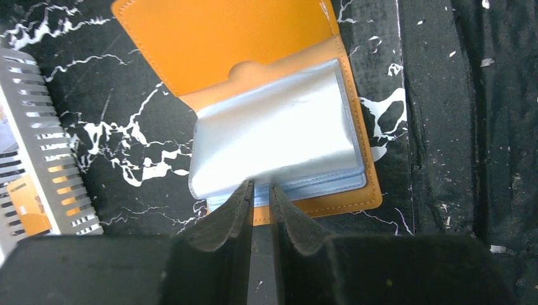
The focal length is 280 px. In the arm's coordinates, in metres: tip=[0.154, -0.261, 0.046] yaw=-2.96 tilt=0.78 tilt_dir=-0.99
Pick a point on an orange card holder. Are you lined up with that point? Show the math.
Orange card holder: pixel (221, 47)
Going straight down, the gripper lands at: (260, 187)
Offset right in the image ~ -0.023 m
Offset up in the image ~ 0.074 m
Image right, in the arm's axes = (cos(yaw), sin(yaw)) = (cos(-2.96), sin(-2.96)) = (-0.984, -0.181)
Image up, in the arm's axes = (-sin(yaw), cos(yaw)) = (0.181, -0.984)
Move = offset right * image right + offset up * image up = -0.023 * (-0.984, -0.181) + 0.074 * (0.181, -0.984) = (0.036, -0.069) m
Goal = tip + move = (0.154, -0.261) + (0.036, -0.069) = (0.190, -0.330) m
Distance to move = sqrt(0.036**2 + (-0.069)**2) = 0.078 m
Lined up (within 0.02 m)? 0.078 >= 0.02, so no
